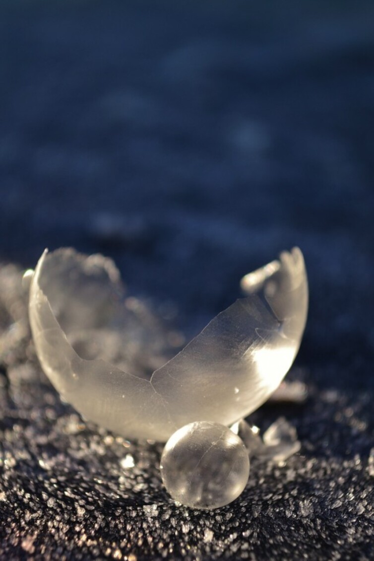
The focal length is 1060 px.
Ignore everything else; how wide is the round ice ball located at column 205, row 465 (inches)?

Around 0.6in.

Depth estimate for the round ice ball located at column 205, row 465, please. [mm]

Around 173mm.

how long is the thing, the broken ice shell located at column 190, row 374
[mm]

Around 46mm.

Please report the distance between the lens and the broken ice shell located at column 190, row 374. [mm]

Around 179mm.

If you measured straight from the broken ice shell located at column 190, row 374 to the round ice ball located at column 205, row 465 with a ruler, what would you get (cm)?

Around 1.6cm.

